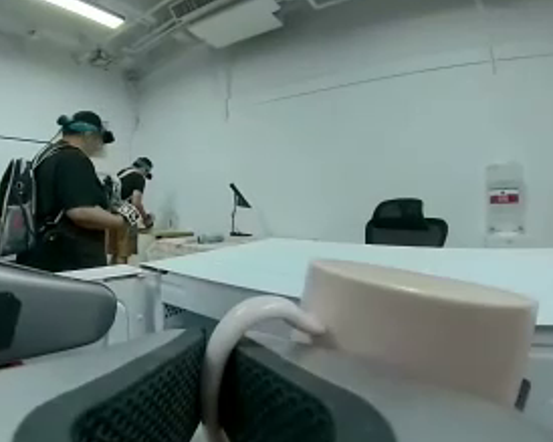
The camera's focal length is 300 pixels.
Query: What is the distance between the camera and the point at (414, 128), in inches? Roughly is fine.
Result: 96in.
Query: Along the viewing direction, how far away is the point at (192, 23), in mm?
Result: 2643mm.
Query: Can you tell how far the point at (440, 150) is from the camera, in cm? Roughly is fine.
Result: 235cm.
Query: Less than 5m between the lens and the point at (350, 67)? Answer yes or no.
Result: Yes.
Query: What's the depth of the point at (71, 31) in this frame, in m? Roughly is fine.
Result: 2.79m.
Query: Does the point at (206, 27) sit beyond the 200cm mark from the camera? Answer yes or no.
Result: Yes.
